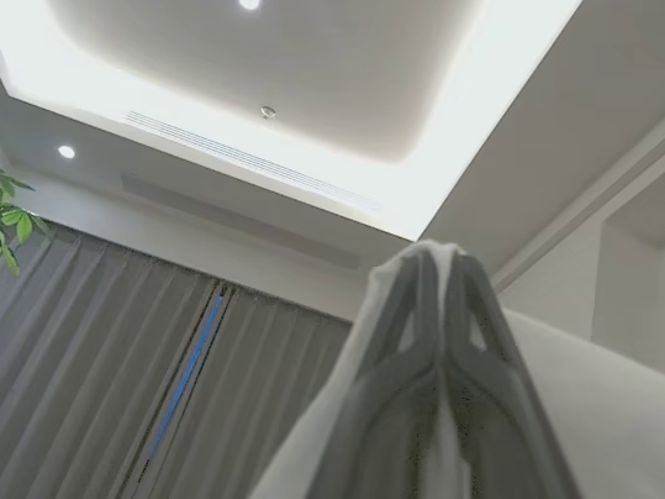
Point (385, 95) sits 104.0 in from the camera.
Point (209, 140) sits 132.7 in from the camera.
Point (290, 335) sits 155.2 in from the camera.
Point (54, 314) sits 148.3 in from the camera.
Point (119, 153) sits 142.0 in from the camera.
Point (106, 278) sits 153.5 in from the camera.
